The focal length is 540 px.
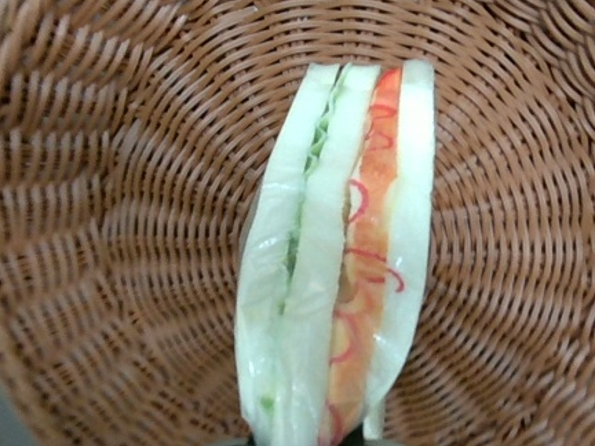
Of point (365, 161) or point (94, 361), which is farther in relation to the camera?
point (94, 361)

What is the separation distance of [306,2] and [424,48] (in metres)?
0.051

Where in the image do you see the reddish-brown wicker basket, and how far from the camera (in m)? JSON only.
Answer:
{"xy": [573, 183], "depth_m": 0.212}

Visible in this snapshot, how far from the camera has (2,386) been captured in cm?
22.3

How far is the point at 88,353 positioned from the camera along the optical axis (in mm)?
243

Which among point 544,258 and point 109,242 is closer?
point 544,258

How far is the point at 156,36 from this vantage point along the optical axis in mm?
224

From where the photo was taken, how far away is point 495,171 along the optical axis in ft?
0.716

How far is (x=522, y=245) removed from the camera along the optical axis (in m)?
0.220

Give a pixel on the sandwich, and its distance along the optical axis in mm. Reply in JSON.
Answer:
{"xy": [339, 281], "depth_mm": 142}

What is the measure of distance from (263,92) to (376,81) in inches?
2.70

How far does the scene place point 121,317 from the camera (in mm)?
257

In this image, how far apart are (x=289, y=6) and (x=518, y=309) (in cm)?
15.9

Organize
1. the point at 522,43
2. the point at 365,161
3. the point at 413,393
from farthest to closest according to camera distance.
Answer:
the point at 413,393, the point at 522,43, the point at 365,161

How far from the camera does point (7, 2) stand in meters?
0.195

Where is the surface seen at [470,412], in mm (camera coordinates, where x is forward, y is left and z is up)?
(236, -80, -88)

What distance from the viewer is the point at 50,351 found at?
9.12 inches

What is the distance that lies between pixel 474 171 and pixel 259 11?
0.358 ft

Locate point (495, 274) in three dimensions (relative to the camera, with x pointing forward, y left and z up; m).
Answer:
(0.223, -0.086, -0.022)
